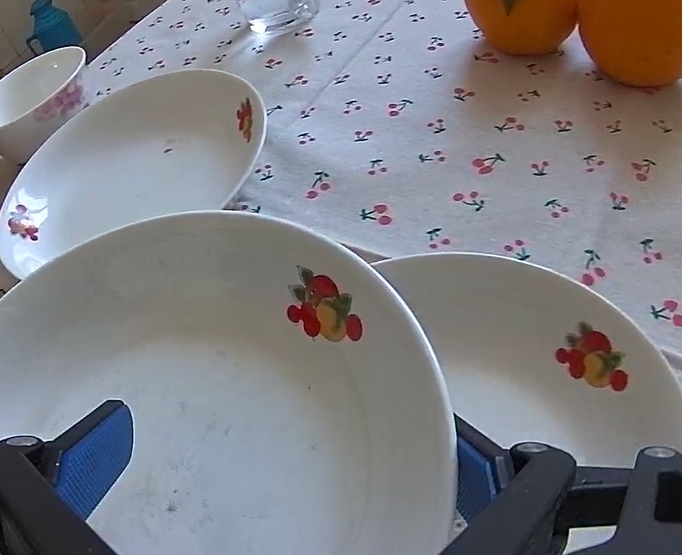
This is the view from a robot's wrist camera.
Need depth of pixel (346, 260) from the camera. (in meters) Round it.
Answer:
I'd estimate 0.15 m.
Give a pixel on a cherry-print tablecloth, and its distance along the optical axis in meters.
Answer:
(532, 181), 0.28 m
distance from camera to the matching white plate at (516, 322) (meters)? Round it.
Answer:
Depth: 0.21 m.
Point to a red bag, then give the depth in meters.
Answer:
I can't spot any red bag.
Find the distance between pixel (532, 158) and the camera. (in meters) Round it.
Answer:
I'd estimate 0.29 m.
